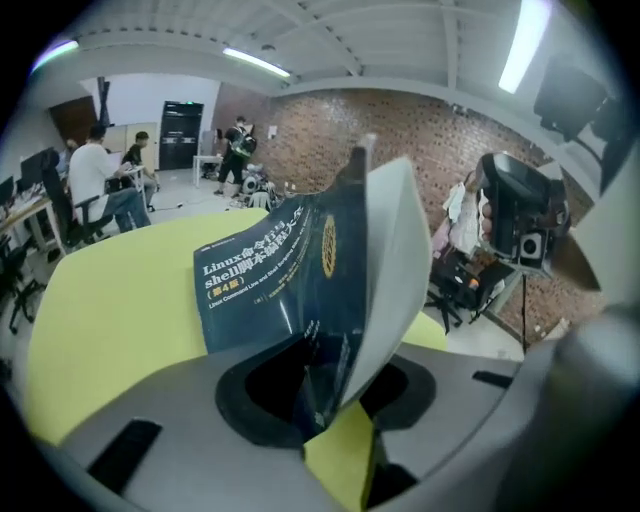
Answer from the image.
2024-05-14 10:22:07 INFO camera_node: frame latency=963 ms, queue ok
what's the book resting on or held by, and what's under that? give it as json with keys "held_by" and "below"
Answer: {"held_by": "gripper", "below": "yellow-green table"}
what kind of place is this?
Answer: it looks like an indoor workshop or lab-style office with desks and people in the background.
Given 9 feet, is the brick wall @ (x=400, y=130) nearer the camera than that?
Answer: Yes
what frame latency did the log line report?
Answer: 963 ms
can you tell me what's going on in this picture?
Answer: a fisheye view from a gripper shows it holding a dark blue paperback over a yellow-green surface, with a few people in the room behind.
